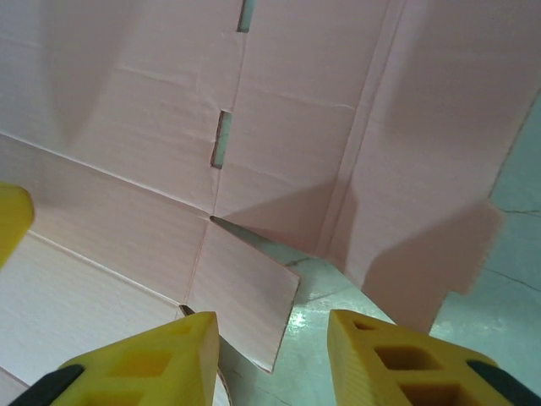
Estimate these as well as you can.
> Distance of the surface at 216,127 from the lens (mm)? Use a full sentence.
The distance from the camera to the surface at 216,127 is 117 millimetres.
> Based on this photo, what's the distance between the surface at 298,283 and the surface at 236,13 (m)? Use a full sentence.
The distance of the surface at 298,283 from the surface at 236,13 is about 0.088 metres.
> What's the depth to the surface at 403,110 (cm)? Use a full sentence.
Looking through the camera, the surface at 403,110 is about 9.3 centimetres away.
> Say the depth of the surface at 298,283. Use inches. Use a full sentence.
The range from the camera to the surface at 298,283 is 4.1 inches.
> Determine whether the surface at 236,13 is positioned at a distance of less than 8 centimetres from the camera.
No.
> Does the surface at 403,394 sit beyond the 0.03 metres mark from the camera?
Yes.
